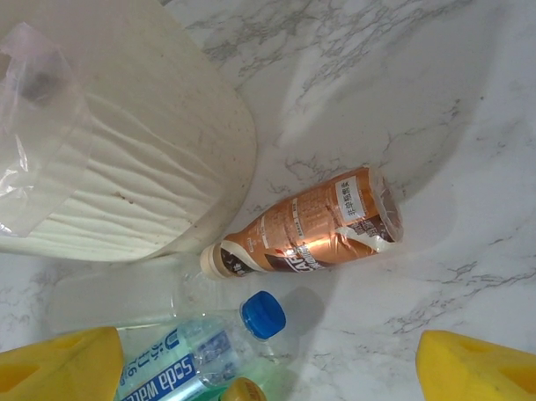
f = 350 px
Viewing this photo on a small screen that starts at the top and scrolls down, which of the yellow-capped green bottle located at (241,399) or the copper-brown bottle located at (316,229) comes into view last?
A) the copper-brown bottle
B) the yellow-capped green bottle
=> B
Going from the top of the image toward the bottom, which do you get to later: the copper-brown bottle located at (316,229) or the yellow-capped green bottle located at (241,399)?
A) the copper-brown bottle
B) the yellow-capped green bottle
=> B
